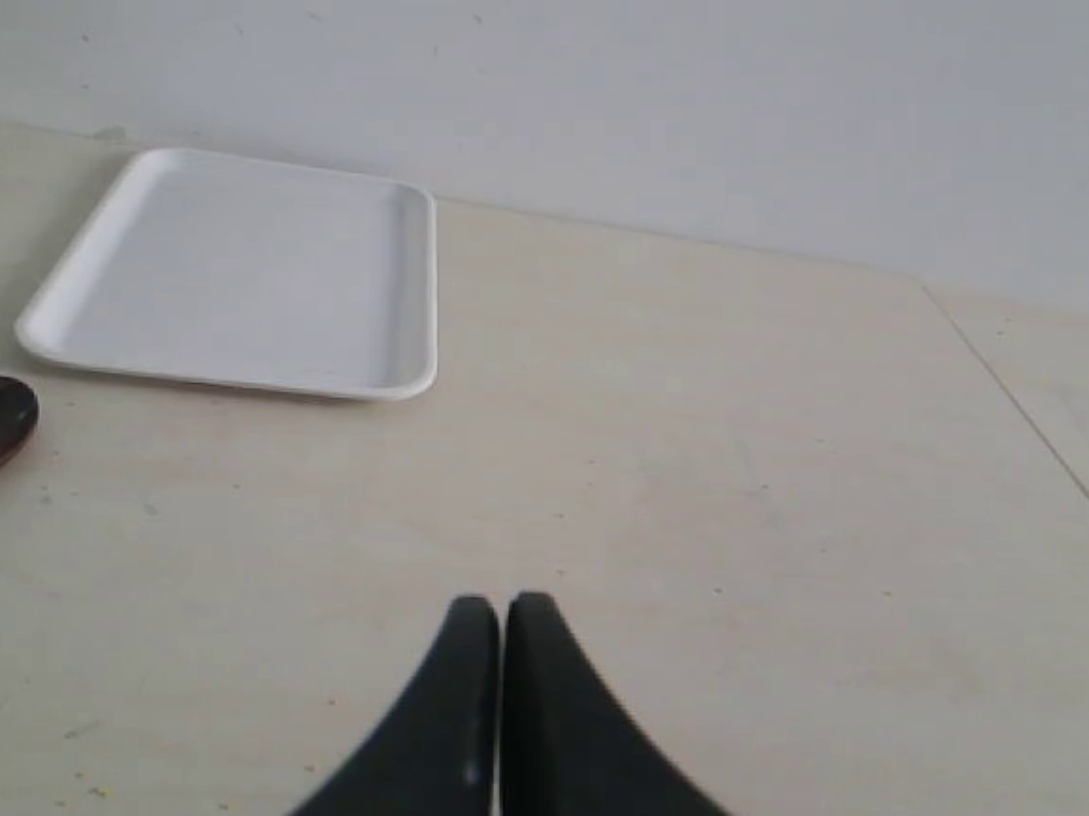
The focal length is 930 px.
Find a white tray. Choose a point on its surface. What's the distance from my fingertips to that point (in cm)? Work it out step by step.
Where the fingertips would meet: pixel (506, 660), depth ≈ 12.0 cm
White tray: pixel (236, 272), depth ≈ 52.7 cm
Forward = object depth - fingertip depth = 52.7 - 12.0 = 40.7 cm
Right of the fingertips ≈ -15.5 cm
Down from the fingertips ≈ -11.2 cm
Straight-line distance = √(forward² + right² + down²) = √(40.7² + (-15.5)² + (-11.2)²) = 45.0 cm
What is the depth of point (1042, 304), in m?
0.717
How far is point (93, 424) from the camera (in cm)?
40.4
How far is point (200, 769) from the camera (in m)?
0.287
